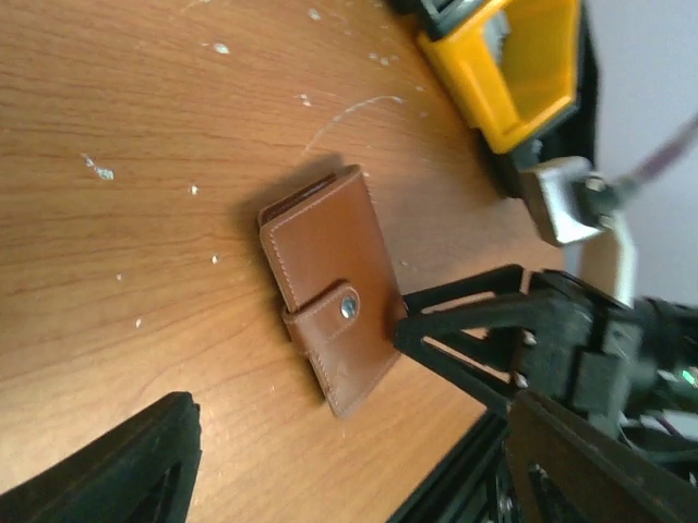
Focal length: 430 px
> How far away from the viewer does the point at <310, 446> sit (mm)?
206
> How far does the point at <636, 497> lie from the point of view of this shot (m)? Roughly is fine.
0.05
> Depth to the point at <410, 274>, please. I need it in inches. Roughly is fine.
11
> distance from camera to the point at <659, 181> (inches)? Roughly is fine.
24
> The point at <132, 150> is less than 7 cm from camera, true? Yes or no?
no
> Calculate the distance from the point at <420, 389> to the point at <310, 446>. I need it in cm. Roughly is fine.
11
